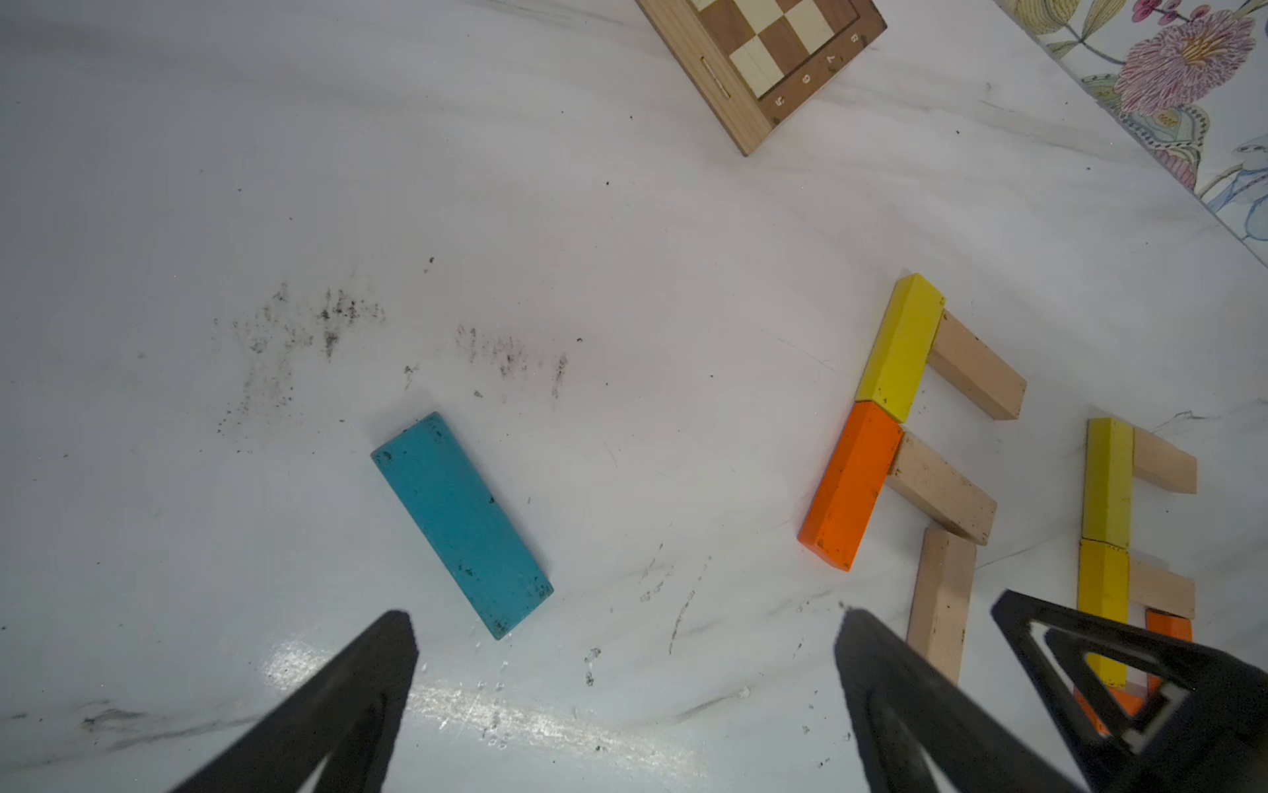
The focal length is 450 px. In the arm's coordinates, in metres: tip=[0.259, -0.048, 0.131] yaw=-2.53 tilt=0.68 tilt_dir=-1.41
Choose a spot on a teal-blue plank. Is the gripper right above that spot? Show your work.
Teal-blue plank: pixel (429, 472)
Spot straight below the gripper: (543, 536)
Error right in the picture ≈ -0.049 m
Error up in the picture ≈ 0.029 m
Picture right, in the arm's axes = (cos(yaw), sin(yaw)) = (cos(-2.53), sin(-2.53)) = (-0.819, -0.574)
Picture up, in the arm's axes = (-sin(yaw), cos(yaw)) = (0.574, -0.819)
Move = error right * picture right + error up * picture up = -0.049 * (-0.819, -0.574) + 0.029 * (0.574, -0.819) = (0.057, 0.004) m
Target = tip + move = (0.259, -0.048) + (0.057, 0.004) = (0.316, -0.044) m
Distance to move = sqrt(0.057^2 + 0.004^2) = 0.057 m
Lined up (within 0.02 m)? 0.057 >= 0.02, so no
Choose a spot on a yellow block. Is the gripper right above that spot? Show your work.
Yellow block: pixel (913, 315)
Spot straight below the gripper: (543, 536)
Error right in the picture ≈ 0.227 m
Error up in the picture ≈ 0.115 m
Picture right, in the arm's axes = (cos(yaw), sin(yaw)) = (cos(-2.53), sin(-2.53)) = (-0.819, -0.574)
Picture up, in the arm's axes = (-sin(yaw), cos(yaw)) = (0.574, -0.819)
Move = error right * picture right + error up * picture up = 0.227 * (-0.819, -0.574) + 0.115 * (0.574, -0.819) = (-0.120, -0.224) m
Target = tip + move = (0.259, -0.048) + (-0.120, -0.224) = (0.139, -0.272) m
Distance to move = sqrt((-0.120)^2 + (-0.224)^2) = 0.254 m
Lined up (within 0.02 m)? 0.254 >= 0.02, so no
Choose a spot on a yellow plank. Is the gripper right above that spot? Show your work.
Yellow plank: pixel (1103, 560)
Spot straight below the gripper: (543, 536)
Error right in the picture ≈ 0.400 m
Error up in the picture ≈ -0.039 m
Picture right, in the arm's axes = (cos(yaw), sin(yaw)) = (cos(-2.53), sin(-2.53)) = (-0.819, -0.574)
Picture up, in the arm's axes = (-sin(yaw), cos(yaw)) = (0.574, -0.819)
Move = error right * picture right + error up * picture up = 0.400 * (-0.819, -0.574) + (-0.039) * (0.574, -0.819) = (-0.350, -0.198) m
Target = tip + move = (0.259, -0.048) + (-0.350, -0.198) = (-0.091, -0.246) m
Distance to move = sqrt((-0.350)^2 + (-0.198)^2) = 0.402 m
Lined up (within 0.02 m)? 0.402 >= 0.02, so no
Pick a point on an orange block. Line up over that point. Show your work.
Orange block: pixel (839, 516)
Spot straight below the gripper: (543, 536)
Error right in the picture ≈ 0.160 m
Error up in the picture ≈ 0.002 m
Picture right, in the arm's axes = (cos(yaw), sin(yaw)) = (cos(-2.53), sin(-2.53)) = (-0.819, -0.574)
Picture up, in the arm's axes = (-sin(yaw), cos(yaw)) = (0.574, -0.819)
Move = error right * picture right + error up * picture up = 0.160 * (-0.819, -0.574) + 0.002 * (0.574, -0.819) = (-0.130, -0.093) m
Target = tip + move = (0.259, -0.048) + (-0.130, -0.093) = (0.129, -0.141) m
Distance to move = sqrt((-0.130)^2 + (-0.093)^2) = 0.160 m
Lined up already (within 0.02 m)? 0.160 >= 0.02, so no
